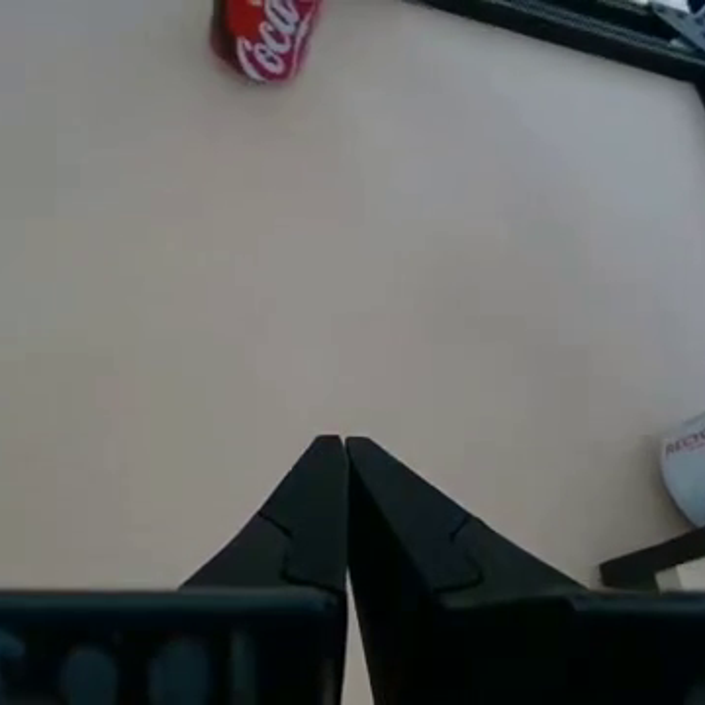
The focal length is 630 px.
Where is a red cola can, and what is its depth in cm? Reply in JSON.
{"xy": [261, 46], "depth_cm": 37.8}
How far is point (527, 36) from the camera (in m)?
0.524
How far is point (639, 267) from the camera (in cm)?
41.6
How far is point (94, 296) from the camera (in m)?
0.299
